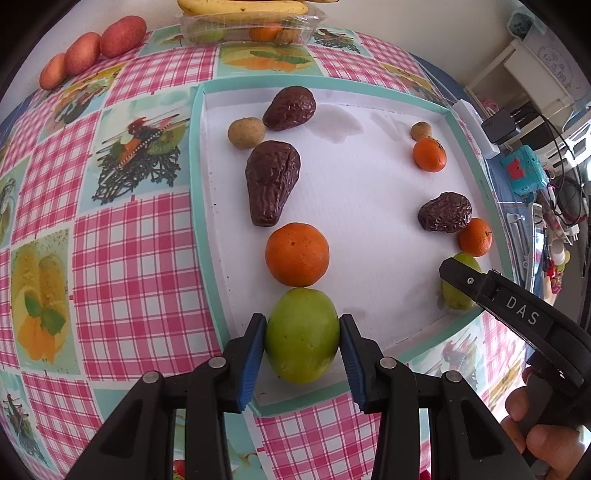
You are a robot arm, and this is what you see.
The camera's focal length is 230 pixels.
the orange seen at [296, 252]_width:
3.4 cm
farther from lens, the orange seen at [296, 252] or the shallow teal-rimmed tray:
the shallow teal-rimmed tray
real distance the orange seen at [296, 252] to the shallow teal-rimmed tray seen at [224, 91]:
14.7 cm
